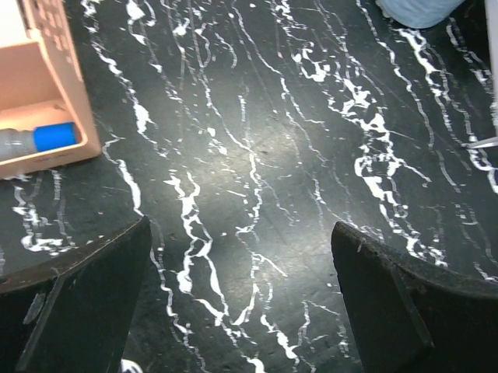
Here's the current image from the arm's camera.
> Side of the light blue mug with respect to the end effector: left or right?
Right
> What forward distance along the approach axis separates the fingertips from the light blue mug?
Roughly 28.0 centimetres
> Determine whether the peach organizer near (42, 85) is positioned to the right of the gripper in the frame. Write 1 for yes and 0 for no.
0
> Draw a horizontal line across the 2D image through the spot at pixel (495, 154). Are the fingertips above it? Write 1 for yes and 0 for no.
0
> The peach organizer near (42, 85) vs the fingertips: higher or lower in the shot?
Higher
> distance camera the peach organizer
Roughly 25.2 centimetres
